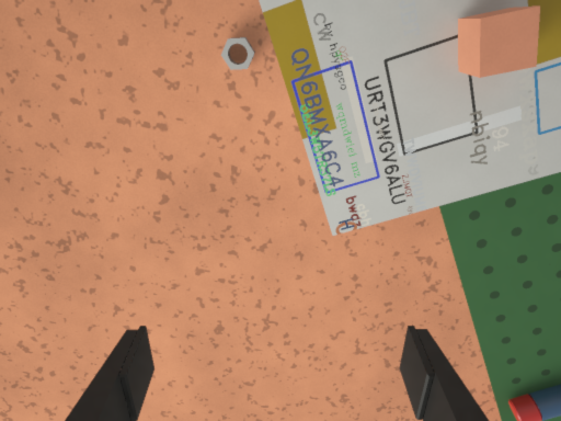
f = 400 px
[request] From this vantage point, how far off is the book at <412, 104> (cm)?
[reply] 16.9 cm
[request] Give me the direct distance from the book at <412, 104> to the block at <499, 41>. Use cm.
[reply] 3.8 cm
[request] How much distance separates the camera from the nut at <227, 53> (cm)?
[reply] 17.7 cm
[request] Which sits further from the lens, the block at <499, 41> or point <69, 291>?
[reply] point <69, 291>
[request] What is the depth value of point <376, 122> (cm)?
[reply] 17.2 cm
